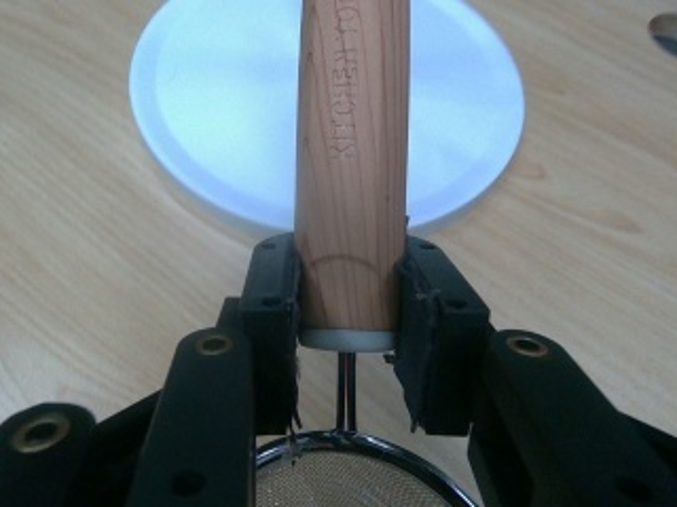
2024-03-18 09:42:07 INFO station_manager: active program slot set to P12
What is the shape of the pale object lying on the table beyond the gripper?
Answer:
The pale object is round, like a disc.
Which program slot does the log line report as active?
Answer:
P12
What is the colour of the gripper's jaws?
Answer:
Black
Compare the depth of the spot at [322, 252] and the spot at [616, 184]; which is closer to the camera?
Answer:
Of the spot at [322, 252] and the spot at [616, 184], the one in front from the camera's view is the spot at [322, 252].
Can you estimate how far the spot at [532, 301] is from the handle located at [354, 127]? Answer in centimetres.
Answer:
The distance from the handle located at [354, 127] to the spot at [532, 301] is 14.7 cm.
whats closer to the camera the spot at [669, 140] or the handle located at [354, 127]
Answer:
Of the handle located at [354, 127] and the spot at [669, 140], the one nearer the lens is the handle located at [354, 127].
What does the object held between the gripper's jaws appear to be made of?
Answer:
Wood
